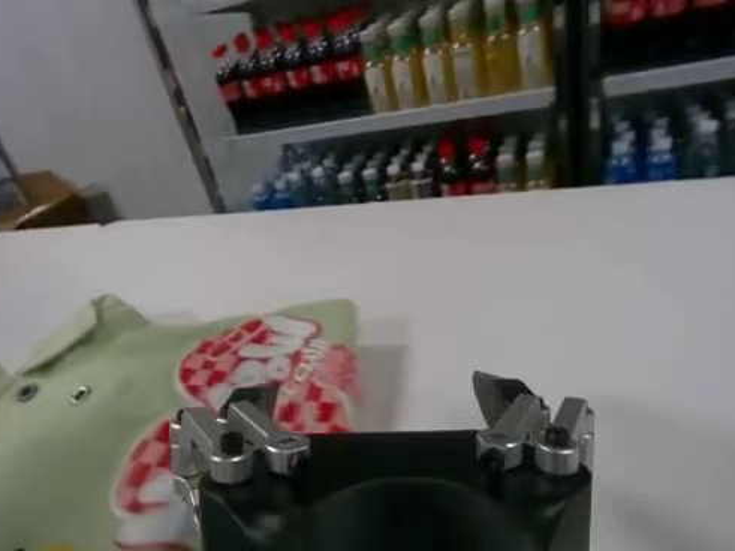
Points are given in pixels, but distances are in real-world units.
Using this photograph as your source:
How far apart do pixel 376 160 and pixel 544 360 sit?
1196 mm

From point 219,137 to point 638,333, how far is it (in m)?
1.331

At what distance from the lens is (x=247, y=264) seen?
524 mm

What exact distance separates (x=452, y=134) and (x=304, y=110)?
41.0 centimetres

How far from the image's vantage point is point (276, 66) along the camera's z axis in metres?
1.289

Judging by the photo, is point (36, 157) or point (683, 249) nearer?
point (683, 249)

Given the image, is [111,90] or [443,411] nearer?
[443,411]

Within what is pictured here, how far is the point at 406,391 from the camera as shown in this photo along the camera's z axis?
0.320 m

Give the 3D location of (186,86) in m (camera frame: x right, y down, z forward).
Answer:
(-0.475, -0.495, 1.298)

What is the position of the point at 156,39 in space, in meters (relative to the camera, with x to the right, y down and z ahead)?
(-0.526, -0.587, 1.234)

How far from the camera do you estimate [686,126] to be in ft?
3.664

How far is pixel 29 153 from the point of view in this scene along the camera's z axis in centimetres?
258.6

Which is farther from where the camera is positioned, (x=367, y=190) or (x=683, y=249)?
(x=367, y=190)

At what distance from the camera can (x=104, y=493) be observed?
28.8cm

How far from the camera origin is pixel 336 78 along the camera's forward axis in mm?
1251

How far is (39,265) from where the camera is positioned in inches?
26.36

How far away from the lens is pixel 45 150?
2.541m

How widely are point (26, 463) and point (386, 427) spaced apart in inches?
9.25

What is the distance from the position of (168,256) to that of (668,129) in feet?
3.669

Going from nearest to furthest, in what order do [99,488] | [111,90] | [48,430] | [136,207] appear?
[99,488] → [48,430] → [111,90] → [136,207]

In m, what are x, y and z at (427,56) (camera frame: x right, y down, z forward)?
(0.139, -0.509, 1.155)

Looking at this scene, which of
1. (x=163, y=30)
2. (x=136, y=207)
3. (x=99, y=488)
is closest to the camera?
(x=99, y=488)

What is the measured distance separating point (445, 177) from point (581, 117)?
35.4 cm
